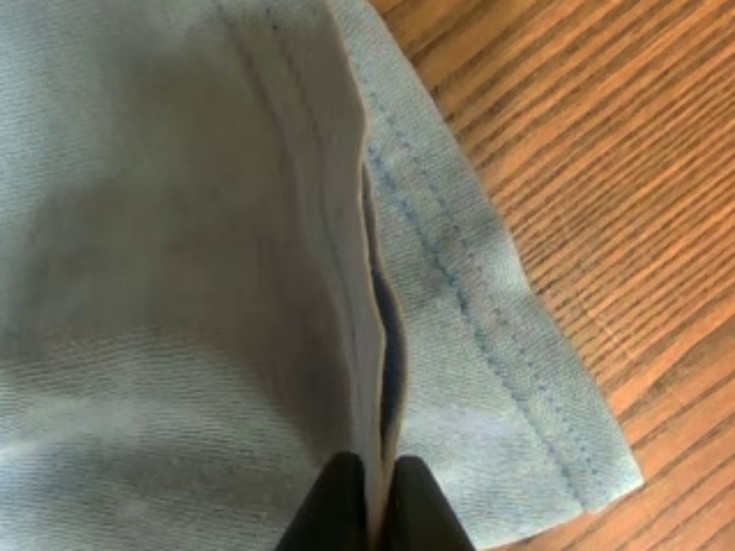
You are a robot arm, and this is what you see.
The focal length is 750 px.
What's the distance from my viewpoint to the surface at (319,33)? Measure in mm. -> Close to 121 millimetres.
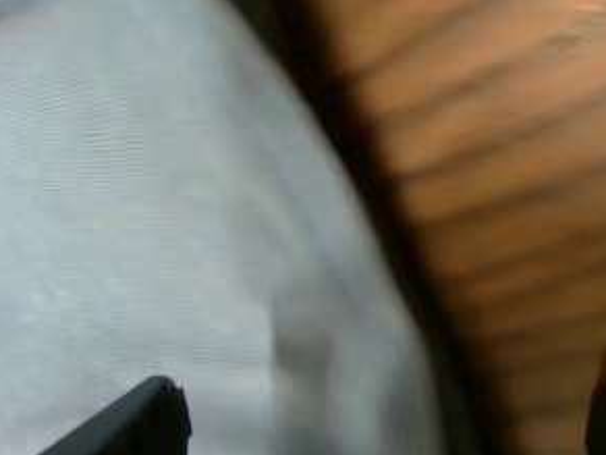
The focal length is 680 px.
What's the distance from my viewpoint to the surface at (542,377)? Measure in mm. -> Close to 98 millimetres.
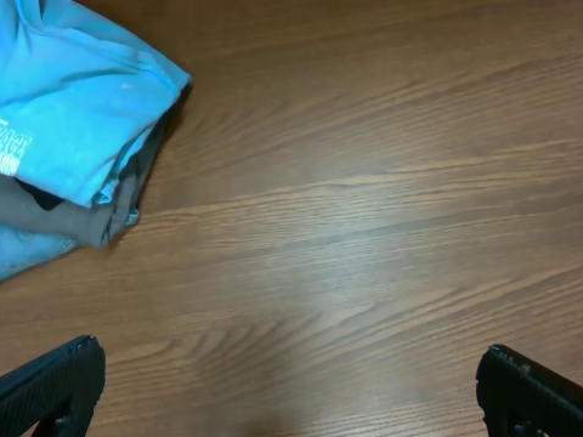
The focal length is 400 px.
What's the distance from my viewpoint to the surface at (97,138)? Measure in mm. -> Close to 403 millimetres.
